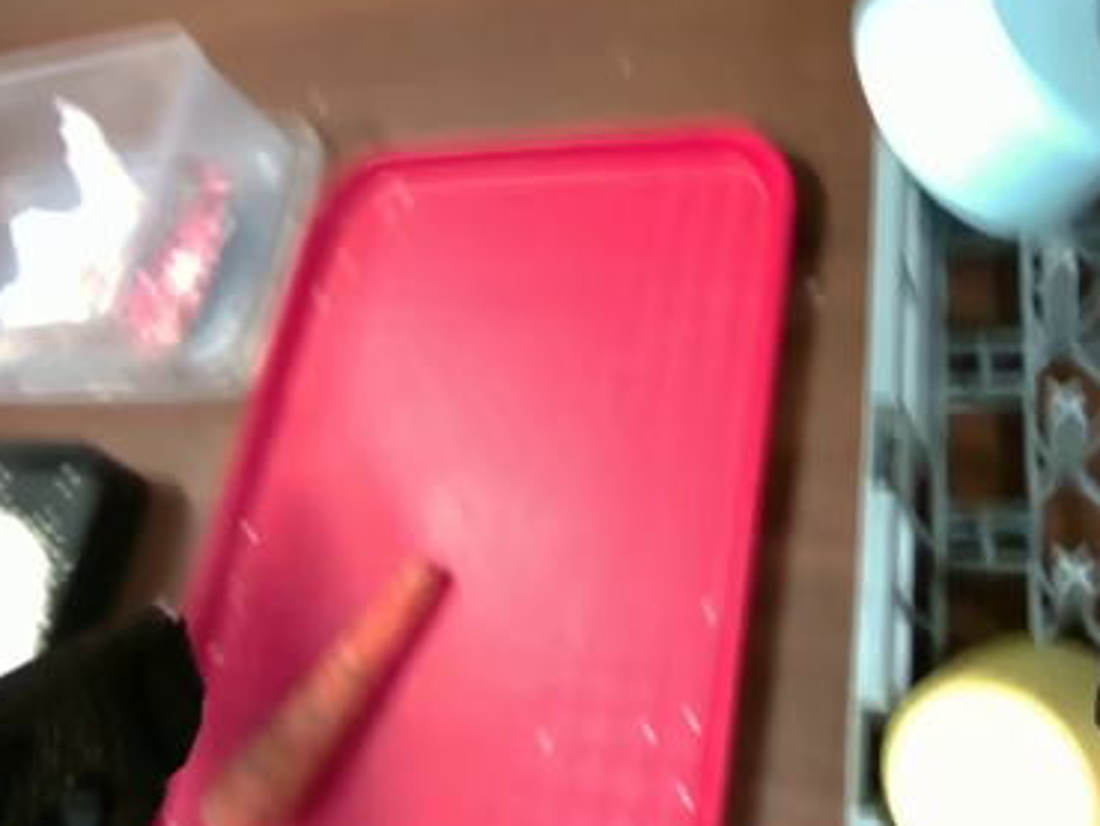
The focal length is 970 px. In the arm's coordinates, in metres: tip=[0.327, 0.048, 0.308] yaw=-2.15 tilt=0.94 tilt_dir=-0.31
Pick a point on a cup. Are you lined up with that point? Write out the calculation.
Cup: at (994, 741)
Going straight down, the gripper lands at: (897, 743)
Error right in the picture: about 0.027 m
Error up in the picture: about -0.001 m
Picture right, in the arm's axes = (cos(yaw), sin(yaw)) = (cos(-2.15), sin(-2.15)) = (-0.547, -0.837)
Picture up, in the arm's axes = (-sin(yaw), cos(yaw)) = (0.837, -0.547)
Move = error right * picture right + error up * picture up = 0.027 * (-0.547, -0.837) + (-0.001) * (0.837, -0.547) = (-0.016, -0.022) m
New position = tip + move = (0.327, 0.048) + (-0.016, -0.022) = (0.311, 0.026) m
Length of the move = sqrt((-0.016)^2 + (-0.022)^2) = 0.027 m
Lined up (within 0.02 m)? 0.027 >= 0.02, so no
